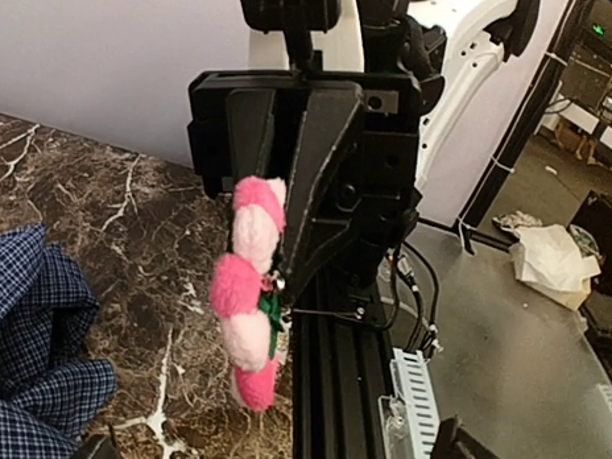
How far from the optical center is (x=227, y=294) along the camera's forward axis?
10.9 cm

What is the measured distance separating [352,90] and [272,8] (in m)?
0.04

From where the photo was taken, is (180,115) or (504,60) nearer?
(504,60)

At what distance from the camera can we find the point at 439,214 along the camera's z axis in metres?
0.78

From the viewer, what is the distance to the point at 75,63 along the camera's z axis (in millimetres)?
615

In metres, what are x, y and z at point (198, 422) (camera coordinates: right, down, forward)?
(-0.082, 0.153, 0.329)

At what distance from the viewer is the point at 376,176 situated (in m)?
0.19

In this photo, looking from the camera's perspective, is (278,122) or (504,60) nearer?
(278,122)

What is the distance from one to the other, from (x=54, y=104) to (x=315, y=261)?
2.225ft

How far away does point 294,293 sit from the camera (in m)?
0.14

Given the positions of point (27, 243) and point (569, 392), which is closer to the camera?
point (27, 243)

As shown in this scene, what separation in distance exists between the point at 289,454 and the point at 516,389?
1.046 feet

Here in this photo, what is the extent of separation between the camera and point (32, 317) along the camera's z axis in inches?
11.37

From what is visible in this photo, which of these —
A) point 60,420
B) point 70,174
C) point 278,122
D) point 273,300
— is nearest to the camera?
point 273,300

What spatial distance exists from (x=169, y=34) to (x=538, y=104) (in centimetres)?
58.6

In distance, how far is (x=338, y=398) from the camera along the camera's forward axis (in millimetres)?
405

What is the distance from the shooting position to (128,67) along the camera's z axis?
0.62 m

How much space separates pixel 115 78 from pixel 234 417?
53.8 centimetres

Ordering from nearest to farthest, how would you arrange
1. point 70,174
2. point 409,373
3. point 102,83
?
1. point 409,373
2. point 70,174
3. point 102,83

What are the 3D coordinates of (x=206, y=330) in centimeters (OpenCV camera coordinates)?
(-9.3, 9.6, 41.3)

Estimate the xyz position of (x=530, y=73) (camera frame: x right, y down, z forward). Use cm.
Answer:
(36.9, -24.8, 64.4)

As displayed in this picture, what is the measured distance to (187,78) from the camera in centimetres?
63.8

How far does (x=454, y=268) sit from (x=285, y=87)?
0.58 m
